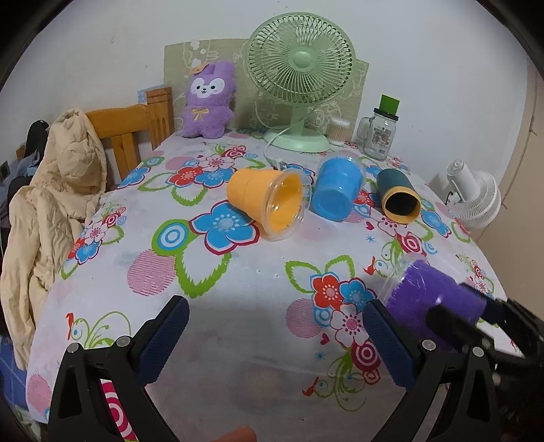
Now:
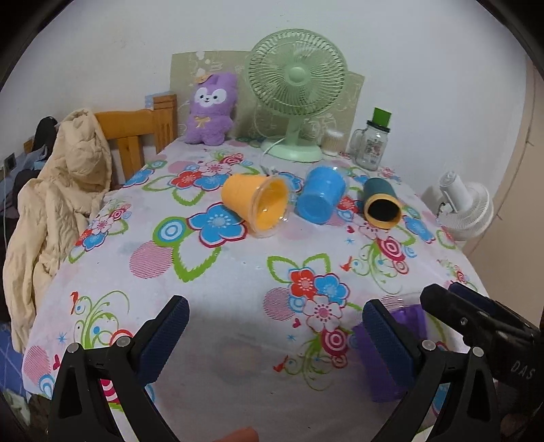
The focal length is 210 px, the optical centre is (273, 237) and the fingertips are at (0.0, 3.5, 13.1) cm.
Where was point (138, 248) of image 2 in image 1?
[136, 258]
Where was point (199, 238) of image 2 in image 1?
[205, 244]
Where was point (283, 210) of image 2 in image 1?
[297, 207]
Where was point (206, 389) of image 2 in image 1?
[227, 422]
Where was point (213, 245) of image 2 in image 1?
[222, 251]
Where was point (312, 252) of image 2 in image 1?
[333, 254]
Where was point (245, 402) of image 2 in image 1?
[273, 432]
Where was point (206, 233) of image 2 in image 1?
[212, 238]
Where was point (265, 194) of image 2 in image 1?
[279, 190]
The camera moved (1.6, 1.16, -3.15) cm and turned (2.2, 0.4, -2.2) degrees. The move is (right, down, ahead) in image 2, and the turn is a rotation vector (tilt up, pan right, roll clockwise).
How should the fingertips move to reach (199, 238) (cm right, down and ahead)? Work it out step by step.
Match in image 1: (205, 244)
Lens distortion: small
Corrected for the turn = (205, 244) rotated by (-2.2, -0.4, 2.2) degrees = (203, 249)
Disparity in y = 249 - 238 = 11 px
Pixels from centre = 249 - 237 = 12 px
Depth = (focal length · move down - pixels from centre · move ahead) / disparity = (210 · 1.16 - 12 · (-3.15)) / 11 = (243.6 - (-37.8)) / 11 = 281.4 / 11 = 25.6 cm
Right of the camera ≈ -9.5 cm
Down from the camera ≈ 0.2 cm
Offset = (right, down, depth) - fingertips = (-9.5, 0.2, 25.6) - (0.0, 3.5, 13.1) = (-9.5, -3.3, 12.5) cm
Between the fingers? no
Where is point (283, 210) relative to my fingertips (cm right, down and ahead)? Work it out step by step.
Match in image 1: (297, 207)
Lens distortion: too large to triangulate
Depth ≈ 28.8 cm
Right of the camera = (x - centre x) · depth / focal length = (283 - 273) · 28.8 / 210 = 1.4 cm
Down from the camera = (y - centre y) · depth / focal length = (210 - 237) · 28.8 / 210 = -3.7 cm
Offset = (right, down, depth) - fingertips = (1.4, -3.7, 28.8) - (0.0, 3.5, 13.1) = (1.4, -7.2, 15.7) cm
Between the fingers? no
